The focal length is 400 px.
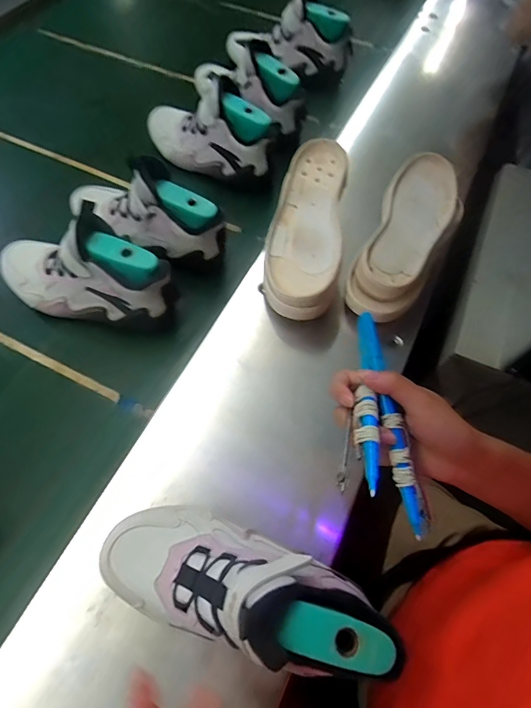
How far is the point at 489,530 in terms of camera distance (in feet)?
1.56

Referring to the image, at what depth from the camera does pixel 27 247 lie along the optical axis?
0.52 meters

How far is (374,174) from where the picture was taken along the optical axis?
703 millimetres

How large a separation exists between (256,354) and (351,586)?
0.26 meters

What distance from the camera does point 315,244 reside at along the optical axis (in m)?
0.50

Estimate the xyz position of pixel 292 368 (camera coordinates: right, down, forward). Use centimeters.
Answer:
(3.3, 1.8, 49.1)

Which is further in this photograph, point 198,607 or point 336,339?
point 336,339

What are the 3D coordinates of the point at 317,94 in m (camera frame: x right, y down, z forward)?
(0.099, -0.497, 0.766)

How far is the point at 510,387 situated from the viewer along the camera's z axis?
0.54 m

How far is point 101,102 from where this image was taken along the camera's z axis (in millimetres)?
757

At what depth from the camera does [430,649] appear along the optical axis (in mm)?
351

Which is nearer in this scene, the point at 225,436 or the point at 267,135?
the point at 225,436

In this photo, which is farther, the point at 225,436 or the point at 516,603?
the point at 225,436

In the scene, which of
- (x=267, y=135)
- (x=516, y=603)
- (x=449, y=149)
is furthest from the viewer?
(x=449, y=149)

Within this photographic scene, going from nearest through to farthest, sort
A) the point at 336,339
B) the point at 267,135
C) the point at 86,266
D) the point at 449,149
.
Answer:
the point at 86,266, the point at 336,339, the point at 267,135, the point at 449,149

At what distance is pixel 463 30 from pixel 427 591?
3.250ft

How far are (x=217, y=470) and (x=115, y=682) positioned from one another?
0.631 feet

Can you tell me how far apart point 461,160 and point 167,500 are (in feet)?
3.06

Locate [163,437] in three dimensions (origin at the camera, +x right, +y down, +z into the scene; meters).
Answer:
(-0.114, 0.094, 0.447)

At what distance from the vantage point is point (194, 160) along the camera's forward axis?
25.24 inches

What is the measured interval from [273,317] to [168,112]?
40.6 centimetres

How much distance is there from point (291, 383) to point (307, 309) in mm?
90

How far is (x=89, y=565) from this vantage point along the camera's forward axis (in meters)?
0.38
